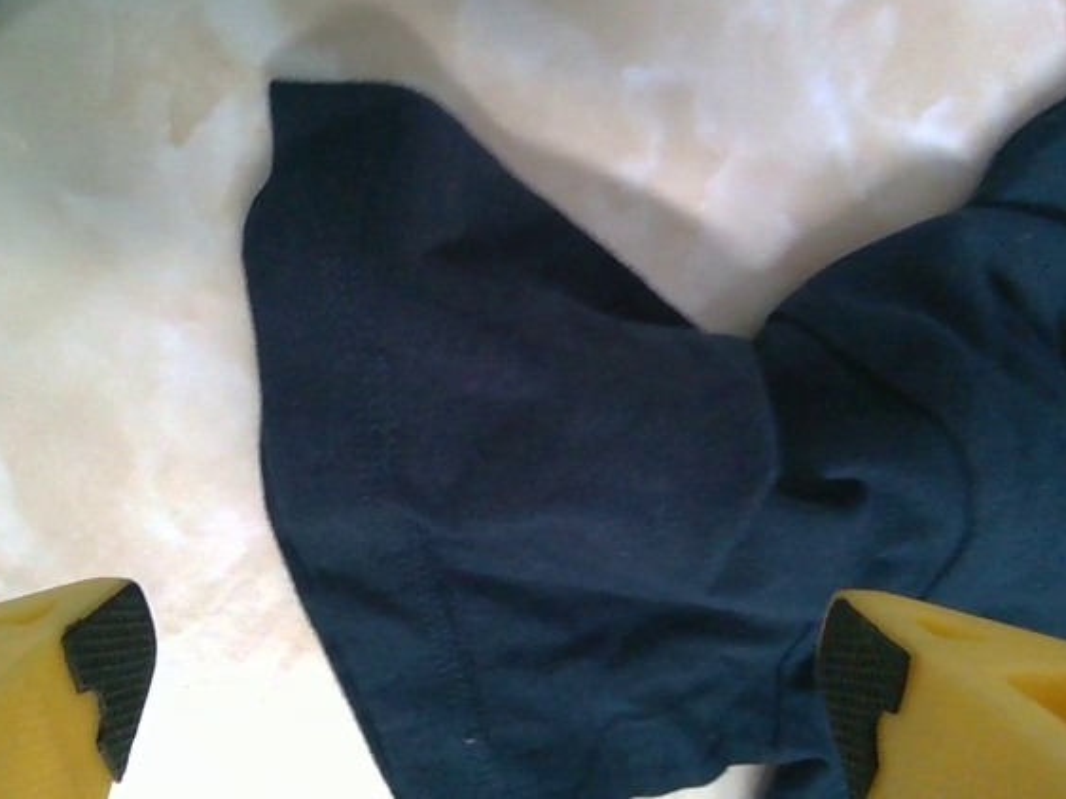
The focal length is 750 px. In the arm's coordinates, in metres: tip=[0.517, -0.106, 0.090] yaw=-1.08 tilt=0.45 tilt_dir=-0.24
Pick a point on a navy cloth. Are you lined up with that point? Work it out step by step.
Navy cloth: at (574, 515)
Spot straight below the gripper: (392, 484)
Offset right in the image ≈ 0.035 m
Offset up in the image ≈ -0.006 m
Image right, in the arm's axes = (cos(yaw), sin(yaw)) = (cos(-1.08), sin(-1.08)) = (0.471, -0.882)
Image up, in the arm's axes = (-sin(yaw), cos(yaw)) = (0.882, 0.471)
Move = offset right × image right + offset up × image up = 0.035 × (0.471, -0.882) + (-0.006) × (0.882, 0.471) = (0.011, -0.034) m
Goal = tip + move = (0.517, -0.106) + (0.011, -0.034) = (0.528, -0.140) m
Length of the move = √(0.011² + (-0.034)²) = 0.036 m
Lined up (within 0.02 m)? 0.036 ≥ 0.02, so no
